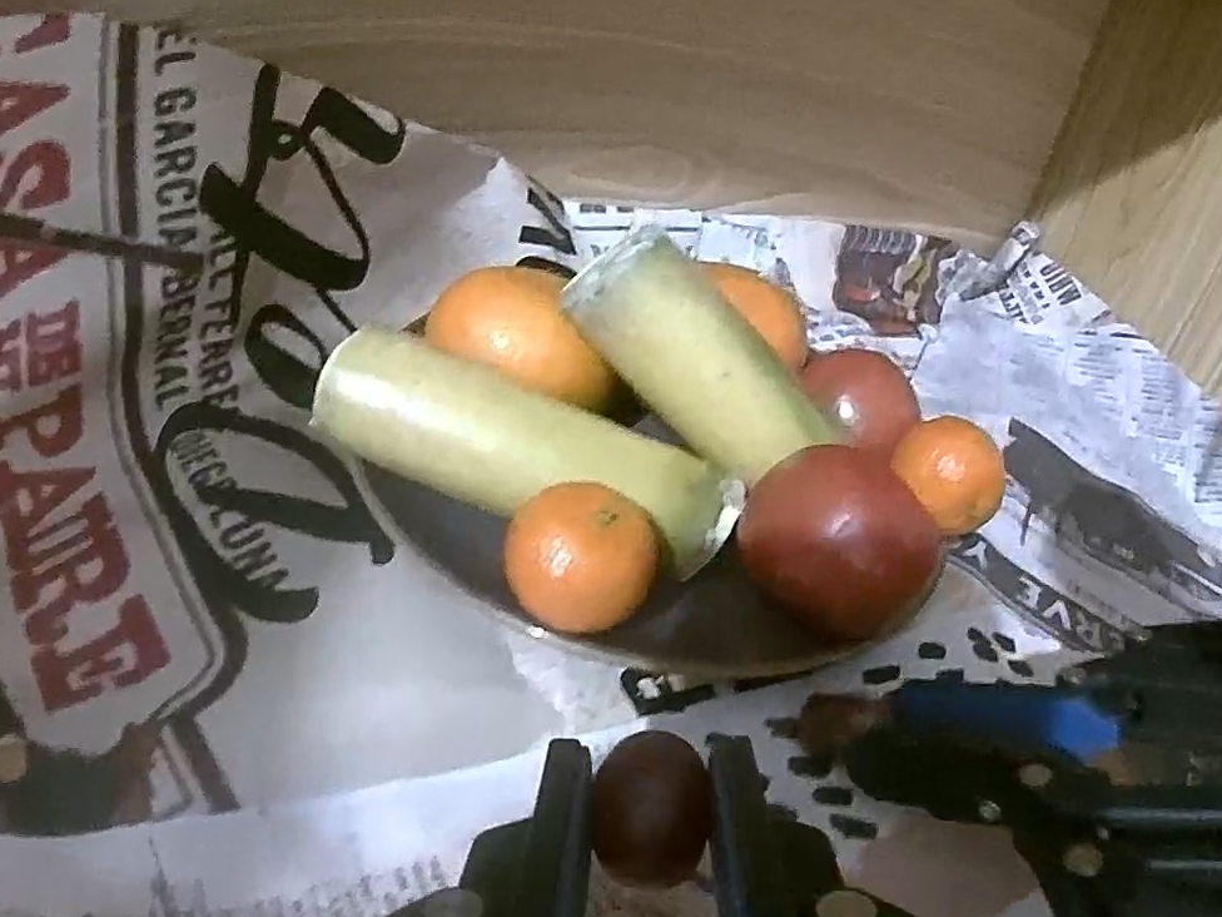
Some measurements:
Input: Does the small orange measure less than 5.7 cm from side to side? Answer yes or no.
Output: Yes.
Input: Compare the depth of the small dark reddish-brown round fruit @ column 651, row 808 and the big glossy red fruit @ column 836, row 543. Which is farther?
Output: The big glossy red fruit.
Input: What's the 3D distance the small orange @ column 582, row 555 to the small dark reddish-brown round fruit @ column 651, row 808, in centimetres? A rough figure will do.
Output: 7 cm.
